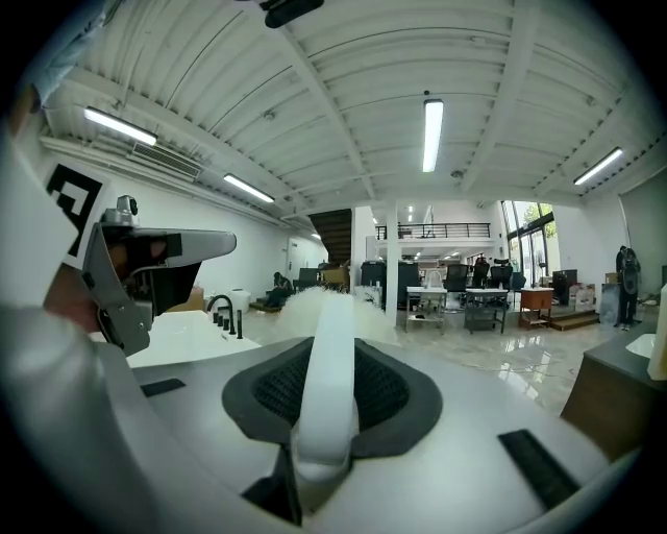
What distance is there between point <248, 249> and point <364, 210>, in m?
Roughly 3.61 m
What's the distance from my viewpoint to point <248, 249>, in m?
Roughly 4.28 m
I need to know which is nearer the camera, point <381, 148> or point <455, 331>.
Point <381, 148>
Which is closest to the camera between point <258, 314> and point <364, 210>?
Point <258, 314>
